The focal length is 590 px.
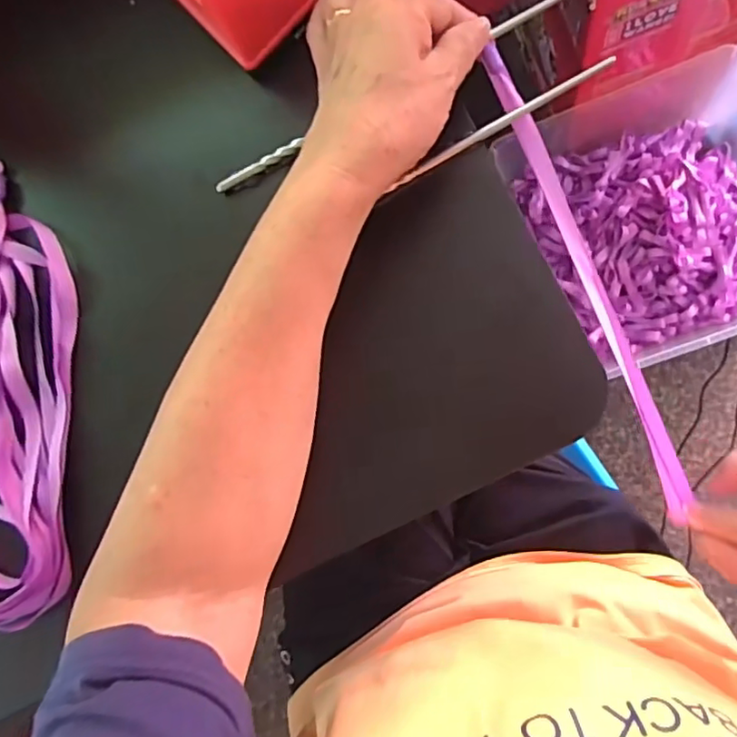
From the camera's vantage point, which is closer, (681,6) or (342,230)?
(342,230)

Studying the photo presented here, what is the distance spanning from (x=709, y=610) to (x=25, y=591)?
48.4 cm

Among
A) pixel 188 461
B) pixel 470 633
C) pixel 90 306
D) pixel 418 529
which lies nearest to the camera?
pixel 188 461

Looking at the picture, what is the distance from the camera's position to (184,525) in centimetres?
27.5

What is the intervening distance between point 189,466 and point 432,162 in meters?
0.20

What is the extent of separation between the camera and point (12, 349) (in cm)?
37.5

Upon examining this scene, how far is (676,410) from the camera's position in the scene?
0.99m

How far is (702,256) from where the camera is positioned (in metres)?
0.65

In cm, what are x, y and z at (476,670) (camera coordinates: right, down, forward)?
(6.0, 16.4, 31.5)

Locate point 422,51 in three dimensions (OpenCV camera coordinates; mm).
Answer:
(28, -153, 284)

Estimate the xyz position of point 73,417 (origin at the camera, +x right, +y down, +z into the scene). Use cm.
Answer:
(-17.5, 3.0, 37.8)

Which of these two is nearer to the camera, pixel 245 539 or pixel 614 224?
pixel 245 539

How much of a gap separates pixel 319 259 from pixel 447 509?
0.32m

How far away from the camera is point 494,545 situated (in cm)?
49.5

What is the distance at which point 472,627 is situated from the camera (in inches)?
14.19

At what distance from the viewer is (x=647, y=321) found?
693 millimetres

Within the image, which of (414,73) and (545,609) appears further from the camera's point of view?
(545,609)

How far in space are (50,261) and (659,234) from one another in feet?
1.96

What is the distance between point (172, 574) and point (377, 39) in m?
0.26

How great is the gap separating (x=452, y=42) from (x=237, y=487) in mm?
246

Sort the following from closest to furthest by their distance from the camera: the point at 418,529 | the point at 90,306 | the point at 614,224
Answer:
the point at 90,306 < the point at 418,529 < the point at 614,224

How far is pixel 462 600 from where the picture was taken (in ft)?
1.40

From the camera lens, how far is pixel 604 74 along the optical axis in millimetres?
618
